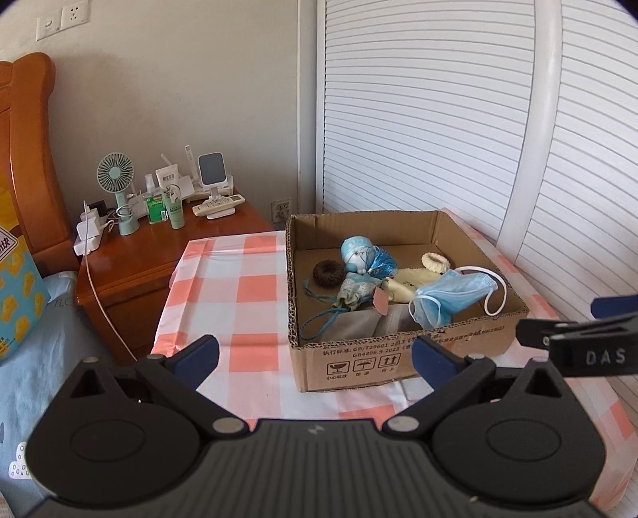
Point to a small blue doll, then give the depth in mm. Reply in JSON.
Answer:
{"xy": [357, 253], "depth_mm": 392}

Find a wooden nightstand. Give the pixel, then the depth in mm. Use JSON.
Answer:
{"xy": [132, 259], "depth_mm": 565}

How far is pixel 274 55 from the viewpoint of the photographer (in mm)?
779

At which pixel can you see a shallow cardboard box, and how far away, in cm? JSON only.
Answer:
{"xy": [399, 359], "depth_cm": 26.1}

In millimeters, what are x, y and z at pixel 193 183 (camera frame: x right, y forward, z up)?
(-365, 812, 250)

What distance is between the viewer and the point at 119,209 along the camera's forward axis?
0.623m

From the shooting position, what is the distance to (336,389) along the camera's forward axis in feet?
0.924

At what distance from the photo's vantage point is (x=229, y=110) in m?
0.821

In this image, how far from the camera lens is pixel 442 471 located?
4.4 cm

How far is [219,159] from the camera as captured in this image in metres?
0.681

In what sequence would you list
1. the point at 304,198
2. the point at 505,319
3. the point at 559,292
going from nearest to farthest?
the point at 505,319 < the point at 559,292 < the point at 304,198

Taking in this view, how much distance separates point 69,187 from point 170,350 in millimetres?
749

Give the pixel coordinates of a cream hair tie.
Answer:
(436, 262)

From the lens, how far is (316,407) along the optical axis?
10.60 inches

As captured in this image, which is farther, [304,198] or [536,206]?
[304,198]

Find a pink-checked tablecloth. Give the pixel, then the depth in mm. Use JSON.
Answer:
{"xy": [239, 287], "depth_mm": 411}

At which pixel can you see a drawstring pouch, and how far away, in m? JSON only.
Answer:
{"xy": [353, 293], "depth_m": 0.340}

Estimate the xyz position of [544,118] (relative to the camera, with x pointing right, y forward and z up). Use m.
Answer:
(0.364, 0.323, 0.238)

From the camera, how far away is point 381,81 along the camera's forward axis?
25.65 inches

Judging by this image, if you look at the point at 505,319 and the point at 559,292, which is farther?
the point at 559,292

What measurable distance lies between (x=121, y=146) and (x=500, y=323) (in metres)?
0.976

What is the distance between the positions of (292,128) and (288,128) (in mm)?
19

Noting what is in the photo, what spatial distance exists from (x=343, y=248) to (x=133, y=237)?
0.546 m
